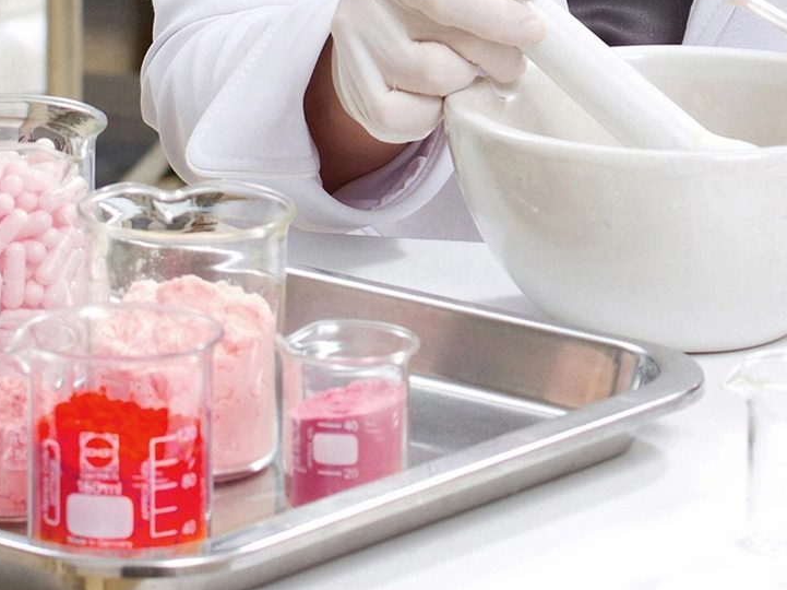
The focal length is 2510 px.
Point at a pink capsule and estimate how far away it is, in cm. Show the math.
Position in the image: (14, 275)
Edge pixels: (11, 308), (16, 242)
Apparent span = √((16 - 11)² + (308 - 242)²) = 66 px
Physical span ≈ 2.4 cm
Distance = focal length · physical span / apparent span = 2510 · 2.4 / 66 = 91.3 cm
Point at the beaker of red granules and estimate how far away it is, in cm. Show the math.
Position in the image: (119, 426)
Edge pixels: (119, 304), (121, 551)
Apparent span = √((121 - 119)² + (551 - 304)²) = 247 px
Physical span ≈ 7.3 cm
Distance = focal length · physical span / apparent span = 2510 · 7.3 / 247 = 74.2 cm
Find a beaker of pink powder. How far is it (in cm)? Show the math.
Position in the image: (210, 281)
Edge pixels: (153, 187), (275, 453)
Apparent span = √((275 - 153)² + (453 - 187)²) = 293 px
Physical span ≈ 9.9 cm
Distance = focal length · physical span / apparent span = 2510 · 9.9 / 293 = 84.8 cm
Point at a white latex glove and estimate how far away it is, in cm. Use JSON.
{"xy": [430, 27], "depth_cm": 98.8}
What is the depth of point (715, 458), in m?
0.853
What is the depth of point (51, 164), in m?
0.904
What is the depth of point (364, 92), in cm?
101.0
